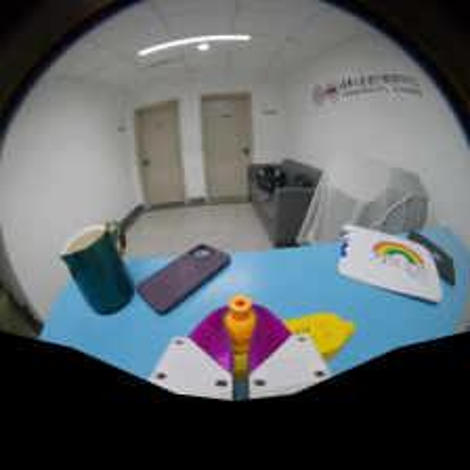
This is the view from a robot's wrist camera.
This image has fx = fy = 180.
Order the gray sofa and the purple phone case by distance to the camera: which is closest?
the purple phone case
